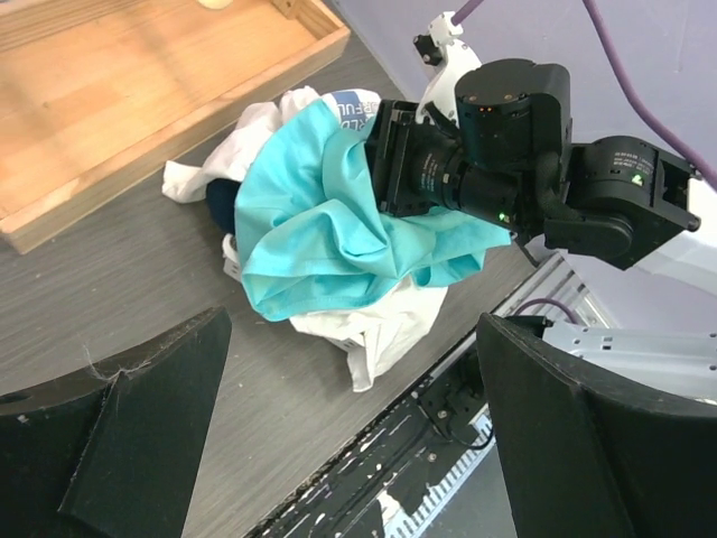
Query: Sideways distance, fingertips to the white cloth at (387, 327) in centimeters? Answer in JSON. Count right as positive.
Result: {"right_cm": 3.3}
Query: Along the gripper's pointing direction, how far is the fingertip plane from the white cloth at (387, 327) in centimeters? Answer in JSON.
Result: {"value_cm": 17.8}
